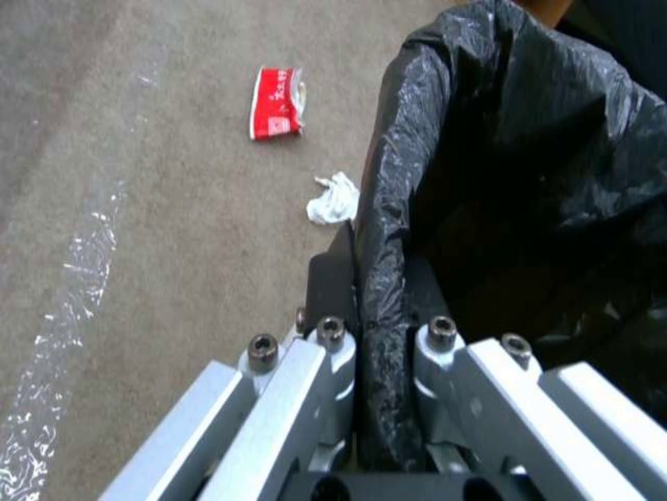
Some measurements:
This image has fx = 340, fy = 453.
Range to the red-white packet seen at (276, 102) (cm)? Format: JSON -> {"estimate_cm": 62.5}
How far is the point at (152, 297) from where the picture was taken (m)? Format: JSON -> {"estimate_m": 0.421}
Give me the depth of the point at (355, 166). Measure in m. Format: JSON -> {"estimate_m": 0.669}
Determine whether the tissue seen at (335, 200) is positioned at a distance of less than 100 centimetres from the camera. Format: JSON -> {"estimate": true}
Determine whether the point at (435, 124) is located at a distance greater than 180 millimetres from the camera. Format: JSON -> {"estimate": false}
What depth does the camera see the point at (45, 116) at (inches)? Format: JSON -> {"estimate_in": 18.8}
